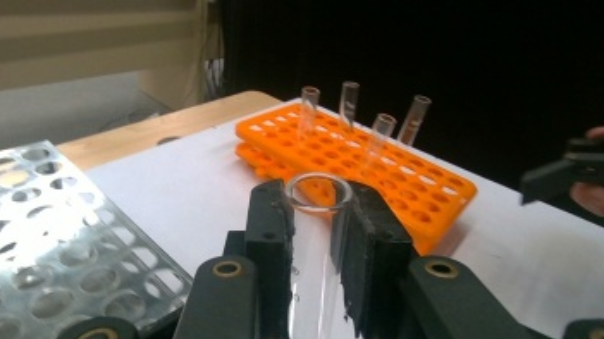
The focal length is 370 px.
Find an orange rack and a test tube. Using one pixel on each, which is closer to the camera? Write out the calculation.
Orange rack: pixel (427, 193), depth ≈ 35.5 cm
Test tube: pixel (320, 215), depth ≈ 8.8 cm
Compare the depths: 8.8 < 35.5
Closer: test tube
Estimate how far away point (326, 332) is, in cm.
10.2
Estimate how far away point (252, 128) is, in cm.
42.4
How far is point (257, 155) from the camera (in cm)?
42.3
